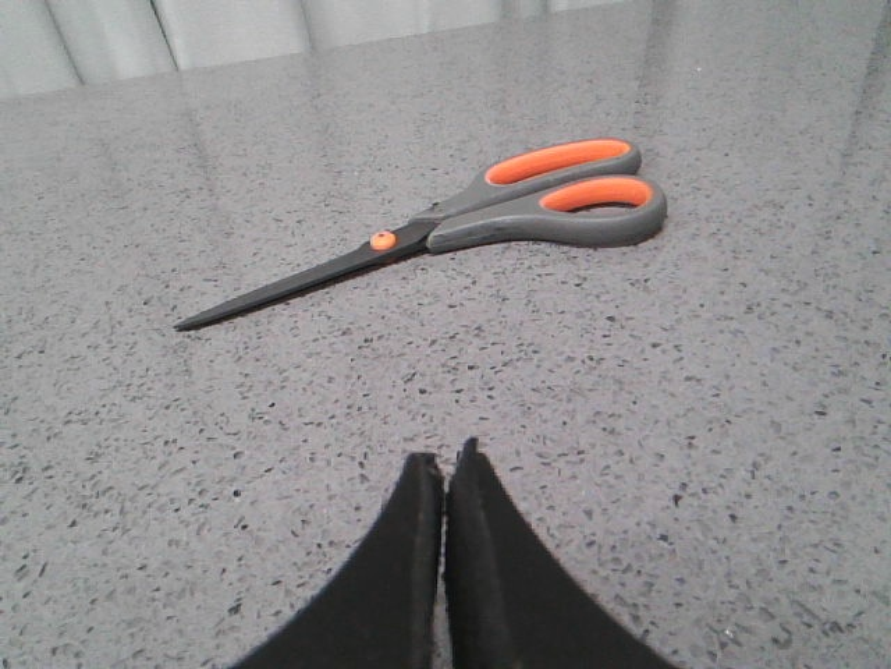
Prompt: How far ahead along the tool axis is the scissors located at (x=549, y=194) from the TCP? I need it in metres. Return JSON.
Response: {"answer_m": 0.180}

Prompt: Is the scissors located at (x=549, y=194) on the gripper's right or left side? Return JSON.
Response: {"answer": "right"}

